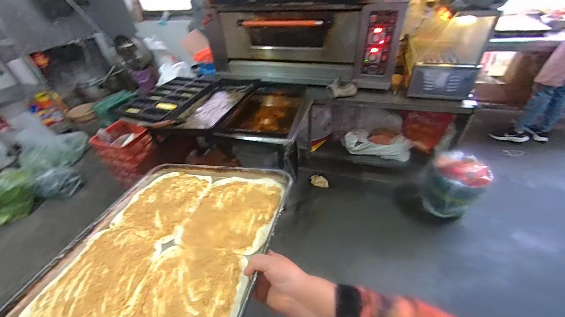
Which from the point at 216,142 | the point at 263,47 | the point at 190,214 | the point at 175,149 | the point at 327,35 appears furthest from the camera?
the point at 216,142

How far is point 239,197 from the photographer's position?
532mm

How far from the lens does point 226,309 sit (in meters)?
0.35

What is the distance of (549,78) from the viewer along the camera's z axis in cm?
173.7

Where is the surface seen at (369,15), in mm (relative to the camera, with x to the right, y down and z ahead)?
(505, -830, 1373)

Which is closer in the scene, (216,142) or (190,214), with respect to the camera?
(190,214)

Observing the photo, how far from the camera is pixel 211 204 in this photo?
0.53m

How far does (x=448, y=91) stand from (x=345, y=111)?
76.3cm

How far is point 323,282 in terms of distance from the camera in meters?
0.35

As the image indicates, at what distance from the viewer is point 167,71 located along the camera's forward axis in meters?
2.10

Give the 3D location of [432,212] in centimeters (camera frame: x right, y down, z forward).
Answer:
(104.0, 37.9, 164.7)

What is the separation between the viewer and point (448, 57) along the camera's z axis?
1.48 metres

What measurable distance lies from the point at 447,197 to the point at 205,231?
159.1 centimetres

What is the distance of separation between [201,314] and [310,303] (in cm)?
15.9

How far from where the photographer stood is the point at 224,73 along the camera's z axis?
6.301 ft

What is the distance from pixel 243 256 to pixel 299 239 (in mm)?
1490

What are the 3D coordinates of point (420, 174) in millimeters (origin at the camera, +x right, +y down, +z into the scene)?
(1008, 117, 1729)

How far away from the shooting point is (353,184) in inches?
82.83

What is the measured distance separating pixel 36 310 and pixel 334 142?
79.13 inches

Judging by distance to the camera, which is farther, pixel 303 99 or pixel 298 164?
pixel 298 164

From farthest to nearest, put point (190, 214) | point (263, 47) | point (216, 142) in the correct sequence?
point (216, 142) → point (263, 47) → point (190, 214)

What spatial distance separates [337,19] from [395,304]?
1.56 metres

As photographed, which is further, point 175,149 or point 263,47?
point 175,149
